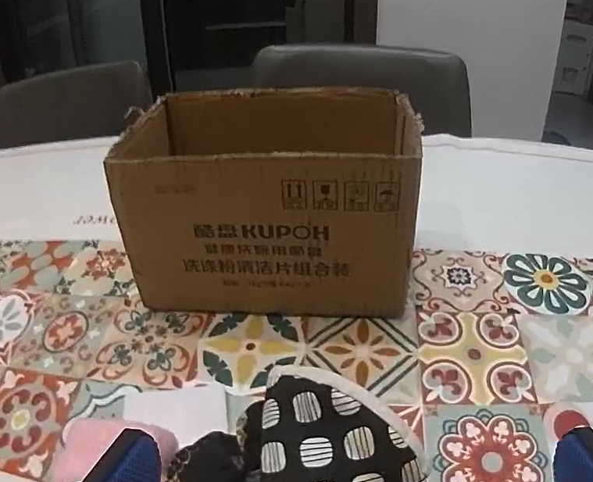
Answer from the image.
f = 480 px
Measured from the camera, pixel (256, 353) is 379 mm away.
Pixel (71, 56) appears at a camera distance of 1654 mm.
From where the picture was taken, pixel (144, 80) is about 791 mm away.
The real-world distance between pixel (71, 56) and pixel (446, 94) is approximately 1535 mm.
Between pixel (144, 80) and pixel (256, 353), the distance is 606 mm.
